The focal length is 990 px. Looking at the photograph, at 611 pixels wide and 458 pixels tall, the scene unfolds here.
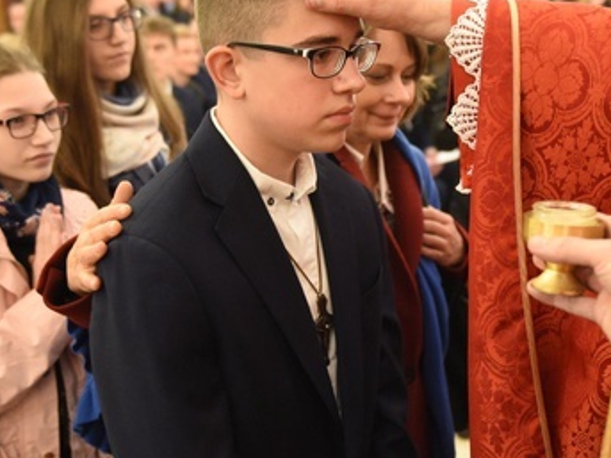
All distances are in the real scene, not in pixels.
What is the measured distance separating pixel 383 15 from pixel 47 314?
0.99m

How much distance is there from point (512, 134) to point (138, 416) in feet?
2.42

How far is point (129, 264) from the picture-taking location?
1.51 meters

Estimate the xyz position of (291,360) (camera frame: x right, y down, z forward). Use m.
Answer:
(-0.02, 0.21, 1.58)

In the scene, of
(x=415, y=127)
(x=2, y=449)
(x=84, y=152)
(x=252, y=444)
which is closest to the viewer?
(x=252, y=444)

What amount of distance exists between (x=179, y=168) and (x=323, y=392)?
1.40ft

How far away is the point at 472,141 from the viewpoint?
66.5 inches

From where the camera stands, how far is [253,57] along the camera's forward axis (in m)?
1.64

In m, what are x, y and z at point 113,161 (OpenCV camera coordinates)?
(-0.53, -0.19, 2.76)

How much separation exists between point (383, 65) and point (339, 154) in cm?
23

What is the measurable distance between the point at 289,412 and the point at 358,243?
34cm

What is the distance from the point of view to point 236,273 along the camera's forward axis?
154cm

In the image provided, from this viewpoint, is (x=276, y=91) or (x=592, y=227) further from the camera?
(x=276, y=91)

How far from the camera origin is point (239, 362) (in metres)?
1.54

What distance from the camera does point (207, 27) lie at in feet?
5.65

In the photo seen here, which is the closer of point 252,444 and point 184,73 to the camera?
point 252,444

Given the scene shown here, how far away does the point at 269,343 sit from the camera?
155cm

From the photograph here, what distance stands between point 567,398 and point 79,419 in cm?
95

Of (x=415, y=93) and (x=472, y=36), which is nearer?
(x=472, y=36)

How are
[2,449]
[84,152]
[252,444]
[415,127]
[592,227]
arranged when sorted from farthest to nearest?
[415,127], [84,152], [2,449], [252,444], [592,227]

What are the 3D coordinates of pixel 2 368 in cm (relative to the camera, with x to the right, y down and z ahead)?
(-62, 28, 207)

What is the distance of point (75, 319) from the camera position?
1690mm

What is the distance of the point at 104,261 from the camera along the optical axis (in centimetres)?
156
